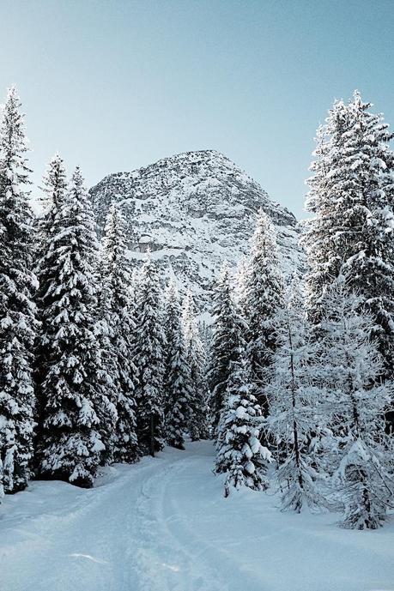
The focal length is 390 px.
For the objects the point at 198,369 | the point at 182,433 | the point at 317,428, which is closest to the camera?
the point at 317,428

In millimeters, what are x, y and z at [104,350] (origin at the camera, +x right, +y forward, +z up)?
(-5499, 23109, -3259)

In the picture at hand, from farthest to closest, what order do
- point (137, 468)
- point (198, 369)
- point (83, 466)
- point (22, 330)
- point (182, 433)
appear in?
point (198, 369) → point (182, 433) → point (137, 468) → point (83, 466) → point (22, 330)

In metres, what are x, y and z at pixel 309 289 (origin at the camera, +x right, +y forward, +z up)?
(5.85, 20.27, 0.31)

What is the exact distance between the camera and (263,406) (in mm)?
27594

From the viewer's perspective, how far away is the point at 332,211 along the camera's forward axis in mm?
19812

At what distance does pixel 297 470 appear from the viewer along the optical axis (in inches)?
534

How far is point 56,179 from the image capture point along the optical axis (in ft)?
74.4

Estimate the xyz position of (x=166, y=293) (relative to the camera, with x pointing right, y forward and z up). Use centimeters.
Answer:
(-351, 4556, 20)

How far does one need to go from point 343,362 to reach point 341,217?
380 inches

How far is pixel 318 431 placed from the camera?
13.5 metres

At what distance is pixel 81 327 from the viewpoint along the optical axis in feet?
69.7

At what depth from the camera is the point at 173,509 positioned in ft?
49.0

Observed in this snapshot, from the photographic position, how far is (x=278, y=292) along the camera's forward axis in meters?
28.2

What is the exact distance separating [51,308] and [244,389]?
1107 centimetres

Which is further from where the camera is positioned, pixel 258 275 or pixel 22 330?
pixel 258 275

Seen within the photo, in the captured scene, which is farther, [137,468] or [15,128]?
[137,468]

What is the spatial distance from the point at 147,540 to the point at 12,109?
19.6 m

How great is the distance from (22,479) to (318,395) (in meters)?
12.6

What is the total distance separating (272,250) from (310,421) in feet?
56.0

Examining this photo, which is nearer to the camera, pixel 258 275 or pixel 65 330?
pixel 65 330

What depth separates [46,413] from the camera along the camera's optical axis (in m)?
20.6

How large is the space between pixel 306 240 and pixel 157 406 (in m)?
20.5
